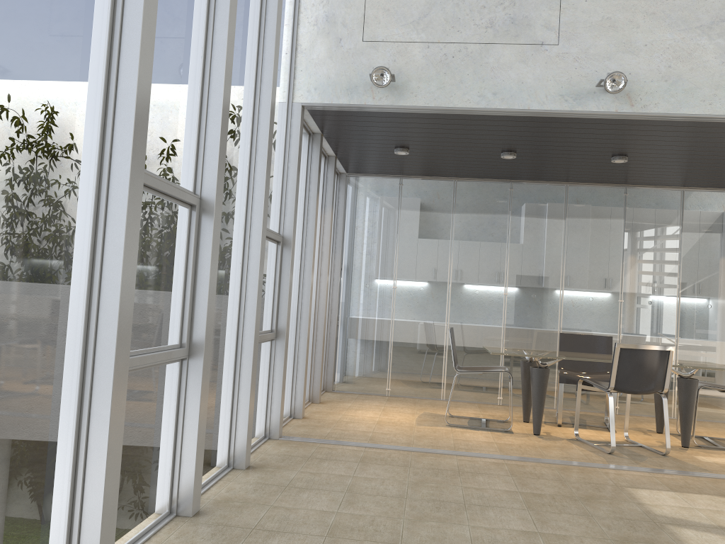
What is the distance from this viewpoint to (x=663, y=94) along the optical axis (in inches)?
188

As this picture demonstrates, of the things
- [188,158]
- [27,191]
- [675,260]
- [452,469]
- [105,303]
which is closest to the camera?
[27,191]

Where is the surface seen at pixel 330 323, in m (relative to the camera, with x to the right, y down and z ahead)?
(-0.40, 0.63, 7.72)

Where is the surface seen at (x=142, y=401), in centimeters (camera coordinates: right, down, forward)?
(-97, 57, 277)

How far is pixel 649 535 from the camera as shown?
3290 mm

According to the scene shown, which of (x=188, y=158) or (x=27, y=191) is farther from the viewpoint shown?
(x=188, y=158)

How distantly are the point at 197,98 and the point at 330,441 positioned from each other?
9.51 ft

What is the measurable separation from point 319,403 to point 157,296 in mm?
4172

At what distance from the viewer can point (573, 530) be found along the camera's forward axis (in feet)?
10.8

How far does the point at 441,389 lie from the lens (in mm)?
7579

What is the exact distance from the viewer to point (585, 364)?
22.3 feet

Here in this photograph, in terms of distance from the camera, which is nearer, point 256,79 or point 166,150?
point 166,150

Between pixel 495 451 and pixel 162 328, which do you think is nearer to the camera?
pixel 162 328

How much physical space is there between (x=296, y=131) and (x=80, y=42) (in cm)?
298

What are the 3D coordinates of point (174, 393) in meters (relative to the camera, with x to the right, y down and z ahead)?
(-0.93, 0.60, 3.12)

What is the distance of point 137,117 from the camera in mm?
2335

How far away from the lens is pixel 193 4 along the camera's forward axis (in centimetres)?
308

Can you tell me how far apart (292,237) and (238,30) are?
1738mm

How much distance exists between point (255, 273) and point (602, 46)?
10.5 ft

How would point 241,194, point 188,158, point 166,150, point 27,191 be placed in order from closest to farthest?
point 27,191, point 166,150, point 188,158, point 241,194

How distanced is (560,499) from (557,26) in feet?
11.4

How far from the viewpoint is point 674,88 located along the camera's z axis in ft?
15.7

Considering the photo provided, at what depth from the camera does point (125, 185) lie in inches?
90.6
